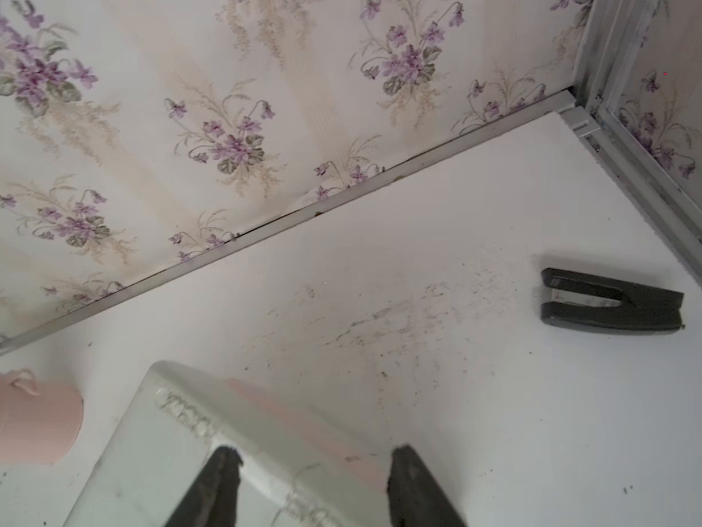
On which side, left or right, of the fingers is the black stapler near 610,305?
Right
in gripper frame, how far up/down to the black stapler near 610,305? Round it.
12 cm down
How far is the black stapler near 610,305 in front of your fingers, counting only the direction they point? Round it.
24 cm
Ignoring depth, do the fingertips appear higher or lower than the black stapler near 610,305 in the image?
Lower
